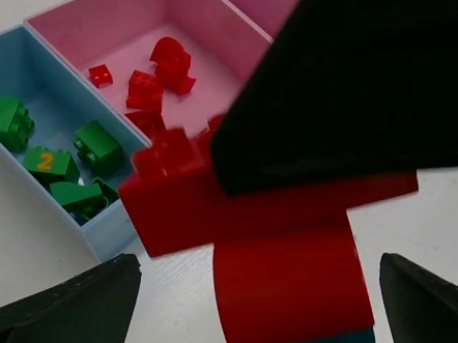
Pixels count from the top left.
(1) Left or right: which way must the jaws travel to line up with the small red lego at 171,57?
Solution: Left.
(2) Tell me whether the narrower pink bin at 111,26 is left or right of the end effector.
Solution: Left.
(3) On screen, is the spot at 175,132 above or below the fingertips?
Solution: Above.
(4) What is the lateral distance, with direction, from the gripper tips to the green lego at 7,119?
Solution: Left: 19.6 centimetres.
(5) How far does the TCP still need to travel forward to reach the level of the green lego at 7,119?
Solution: Approximately 17.1 centimetres.
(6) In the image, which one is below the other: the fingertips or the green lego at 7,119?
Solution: The fingertips.
